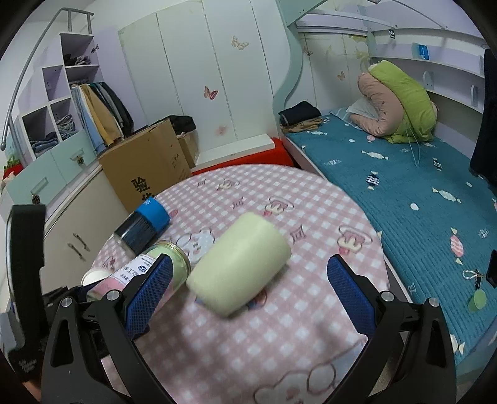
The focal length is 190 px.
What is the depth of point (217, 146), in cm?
166.8
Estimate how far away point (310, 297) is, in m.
0.190
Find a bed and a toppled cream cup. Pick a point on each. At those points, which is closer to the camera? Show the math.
Bed: at (404, 186), depth: about 63.8 cm
Toppled cream cup: at (239, 264), depth: about 17.7 cm
Comparison: 17.7 < 63.8
Closer: toppled cream cup
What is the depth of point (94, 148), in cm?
93.7
